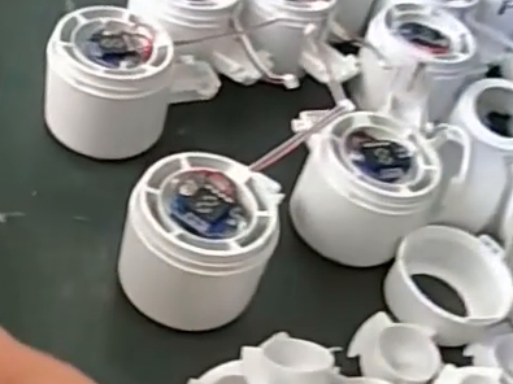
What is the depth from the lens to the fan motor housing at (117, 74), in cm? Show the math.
Edges: (108, 6), (108, 161)
True size parallel to the image plane ~ 7.4 cm
Apparent size = 161 - 6 = 155 px
Focal length ~ 770 px
Distance = focal length * true size / apparent size = 770 * 7.4 / 155 = 36.8 cm
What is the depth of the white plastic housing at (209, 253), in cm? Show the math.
Edges: (199, 152), (199, 332)
True size parallel to the image plane ~ 7.3 cm
Apparent size = 332 - 152 = 180 px
Distance = focal length * true size / apparent size = 770 * 7.3 / 180 = 31.2 cm
